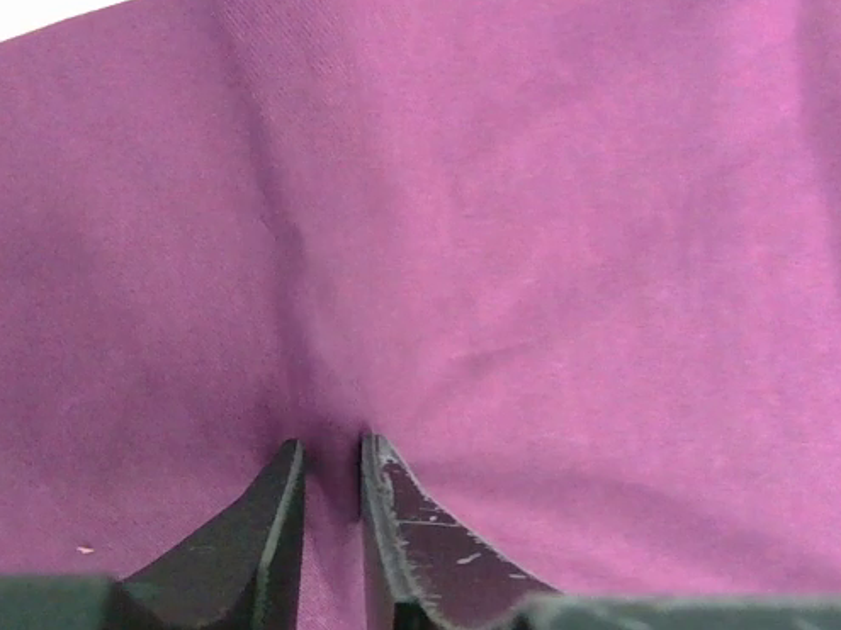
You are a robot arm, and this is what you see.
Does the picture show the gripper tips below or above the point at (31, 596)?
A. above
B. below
A. above

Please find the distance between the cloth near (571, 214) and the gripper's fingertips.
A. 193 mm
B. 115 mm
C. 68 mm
C. 68 mm

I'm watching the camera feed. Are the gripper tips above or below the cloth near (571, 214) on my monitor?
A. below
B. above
A. below

